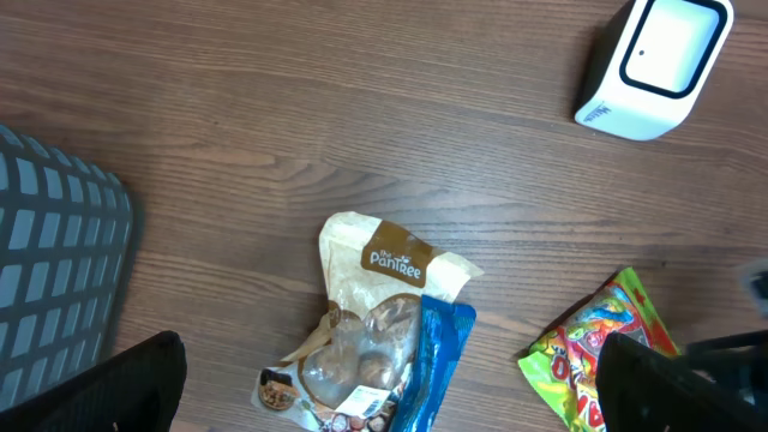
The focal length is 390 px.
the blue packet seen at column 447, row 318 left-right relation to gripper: right
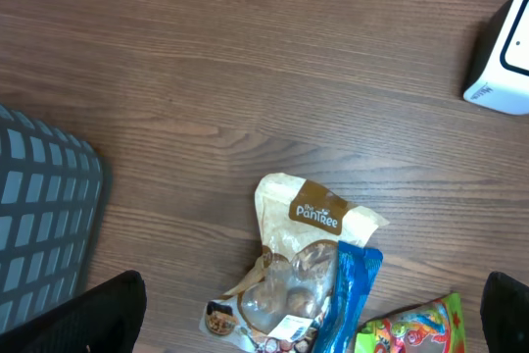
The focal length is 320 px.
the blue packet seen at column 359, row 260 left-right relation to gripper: right
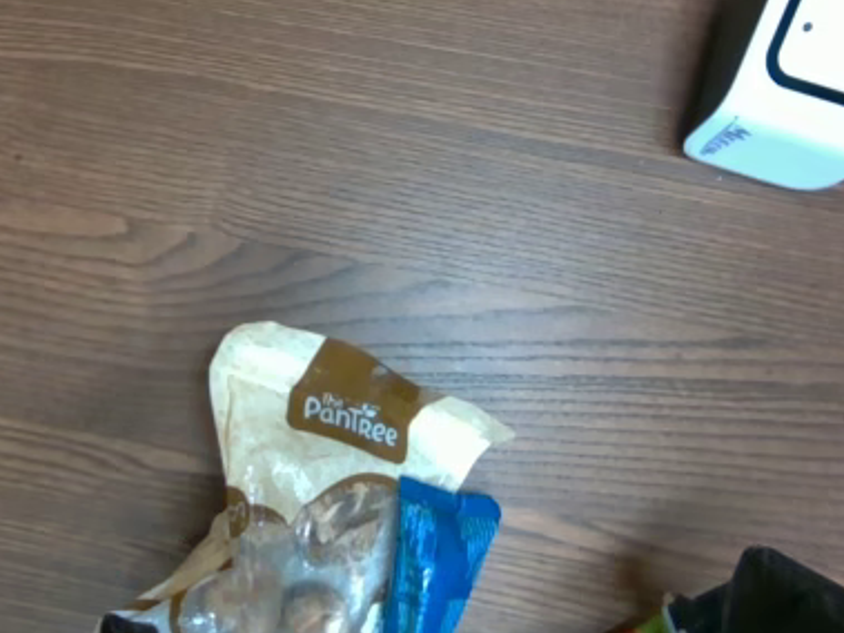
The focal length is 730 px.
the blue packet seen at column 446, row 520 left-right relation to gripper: right
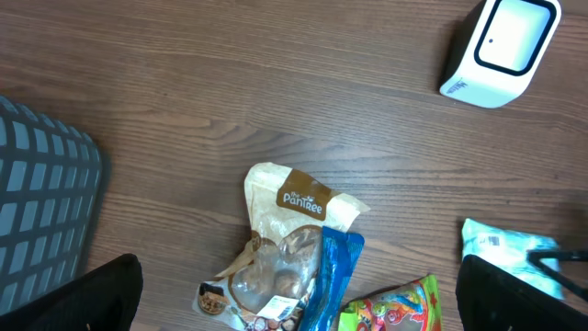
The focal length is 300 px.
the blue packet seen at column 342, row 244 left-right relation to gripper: right
